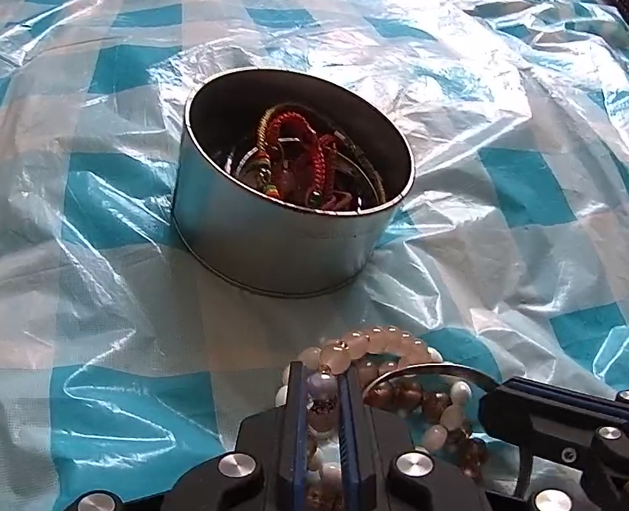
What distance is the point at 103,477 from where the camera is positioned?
105mm

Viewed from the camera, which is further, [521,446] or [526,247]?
[526,247]

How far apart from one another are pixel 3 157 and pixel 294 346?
6.58 inches

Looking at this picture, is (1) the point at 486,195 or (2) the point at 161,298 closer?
(2) the point at 161,298

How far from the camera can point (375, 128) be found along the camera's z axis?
0.690ft

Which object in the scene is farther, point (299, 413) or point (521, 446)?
point (521, 446)

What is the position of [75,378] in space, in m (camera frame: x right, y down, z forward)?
(-0.076, 0.039, 0.127)

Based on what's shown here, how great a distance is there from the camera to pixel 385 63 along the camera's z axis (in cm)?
31.7

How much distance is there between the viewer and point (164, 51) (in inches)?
10.21

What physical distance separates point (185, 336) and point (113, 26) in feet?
0.88

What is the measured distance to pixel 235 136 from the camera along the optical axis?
0.20m

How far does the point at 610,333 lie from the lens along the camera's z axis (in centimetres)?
20.4

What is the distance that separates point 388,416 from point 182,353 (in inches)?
3.27

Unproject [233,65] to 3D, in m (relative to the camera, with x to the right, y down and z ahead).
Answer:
(-0.051, -0.120, 0.265)

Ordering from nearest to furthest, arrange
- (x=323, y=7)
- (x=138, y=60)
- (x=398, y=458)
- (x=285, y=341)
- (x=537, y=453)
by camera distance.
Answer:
(x=398, y=458) < (x=537, y=453) < (x=285, y=341) < (x=138, y=60) < (x=323, y=7)

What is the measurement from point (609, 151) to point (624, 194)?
0.04 meters

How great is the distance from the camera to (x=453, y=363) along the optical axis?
15.3 cm

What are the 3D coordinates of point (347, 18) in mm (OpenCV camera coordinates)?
(30, -218, 376)

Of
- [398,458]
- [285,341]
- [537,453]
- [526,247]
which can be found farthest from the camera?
[526,247]

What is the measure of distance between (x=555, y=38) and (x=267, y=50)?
0.43 metres

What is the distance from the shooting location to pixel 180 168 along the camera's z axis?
0.561ft

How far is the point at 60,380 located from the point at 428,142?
0.23 m

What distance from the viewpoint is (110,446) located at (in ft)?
0.38
